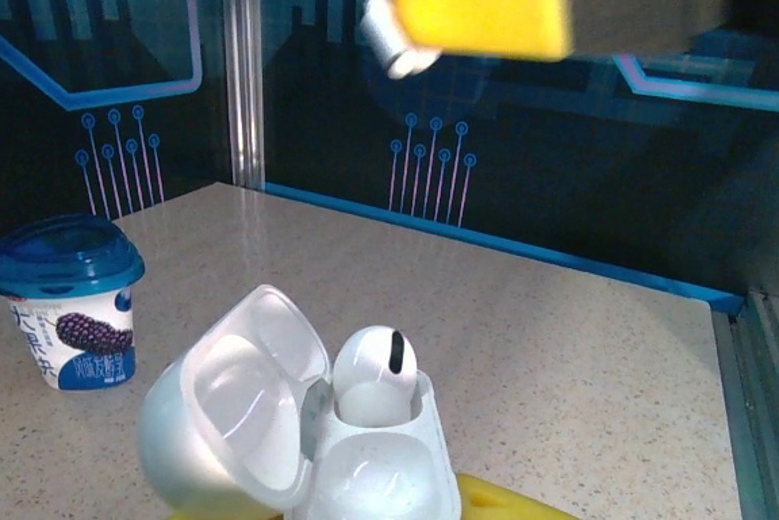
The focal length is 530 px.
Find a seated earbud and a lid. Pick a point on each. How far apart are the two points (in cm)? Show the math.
Seated earbud: pixel (373, 370), depth ≈ 8.8 cm
Lid: pixel (222, 413), depth ≈ 6.0 cm
Difference across the image ≈ 1.8 cm
Depth difference = 8.8 - 6.0 = 2.8 cm
Total distance = √(difference across the image² + depth difference²) = √(1.8² + 2.8²) = 3.3 cm
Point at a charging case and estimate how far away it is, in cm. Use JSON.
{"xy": [373, 501], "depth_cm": 5.9}
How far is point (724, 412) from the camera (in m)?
0.42
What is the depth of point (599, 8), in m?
0.11
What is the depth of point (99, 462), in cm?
33.7
